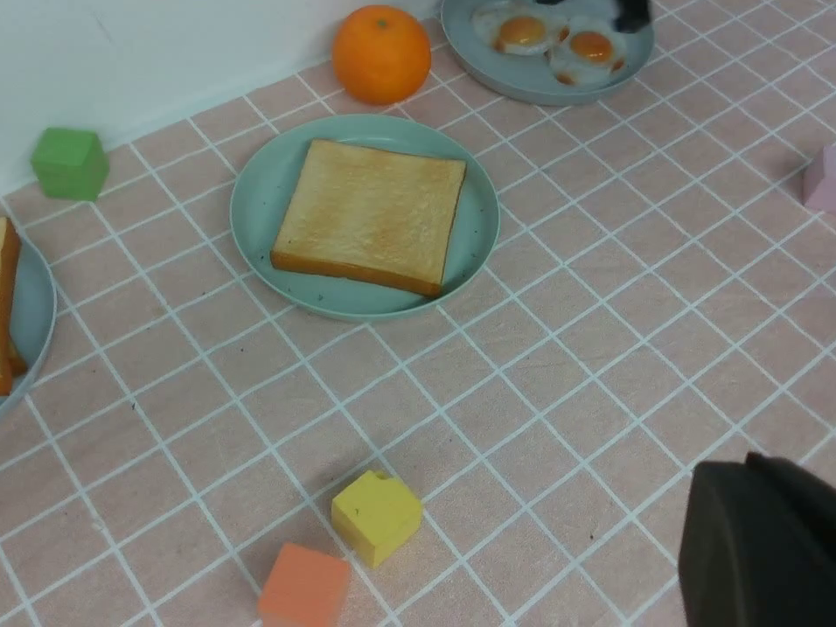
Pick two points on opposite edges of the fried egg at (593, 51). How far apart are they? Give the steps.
Actual size: about 6.5 cm
Opposite edges: (550, 51), (624, 51)
Apparent size = 624 - 550 = 74 px
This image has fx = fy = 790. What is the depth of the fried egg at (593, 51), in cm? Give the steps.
Distance from the camera = focal length * actual size / apparent size = 790 * 6.5 / 74 = 69.4 cm
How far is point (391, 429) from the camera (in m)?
0.49
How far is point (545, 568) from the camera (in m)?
0.45
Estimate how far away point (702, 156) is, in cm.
67.4
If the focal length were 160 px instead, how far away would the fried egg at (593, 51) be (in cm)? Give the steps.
Distance from the camera = focal length * actual size / apparent size = 160 * 6.5 / 74 = 14.1 cm
